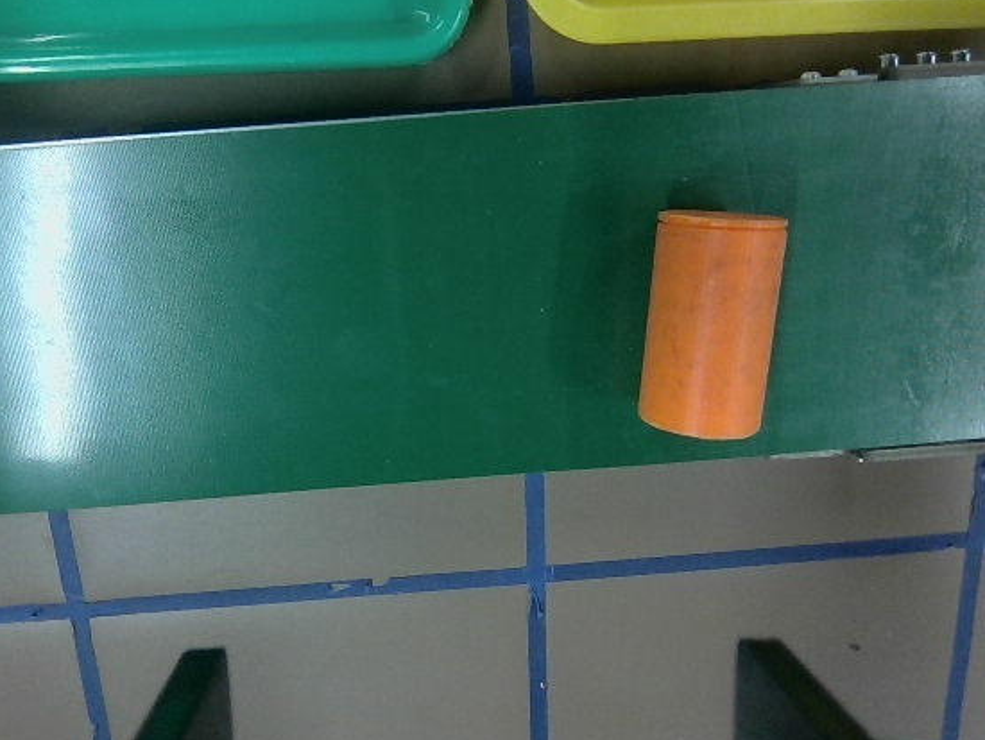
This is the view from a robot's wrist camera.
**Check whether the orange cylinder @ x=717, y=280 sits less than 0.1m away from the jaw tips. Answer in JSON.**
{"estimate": false}

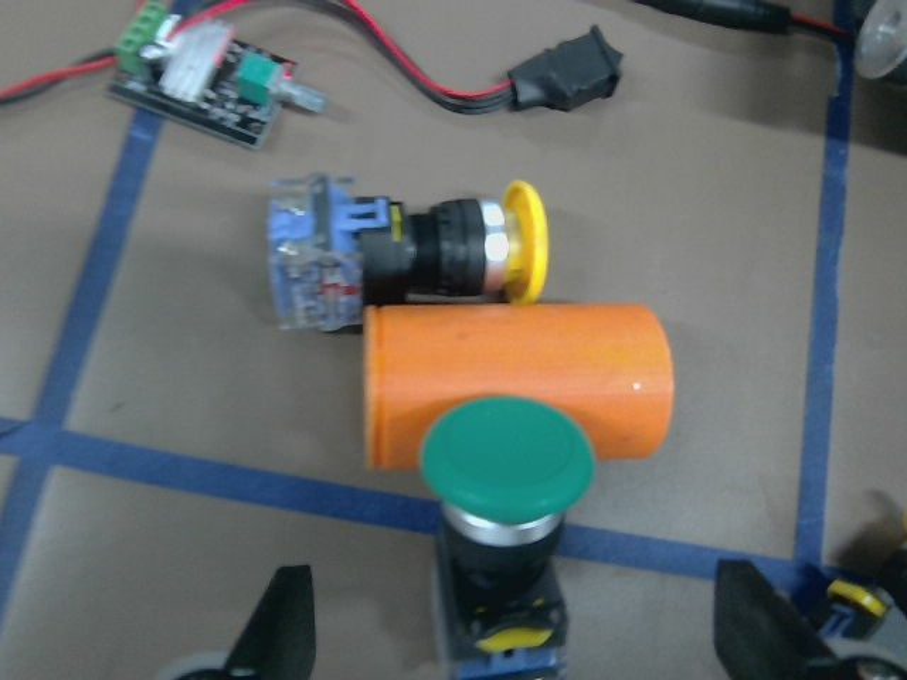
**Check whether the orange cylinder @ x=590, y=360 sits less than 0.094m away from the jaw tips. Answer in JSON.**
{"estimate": true}

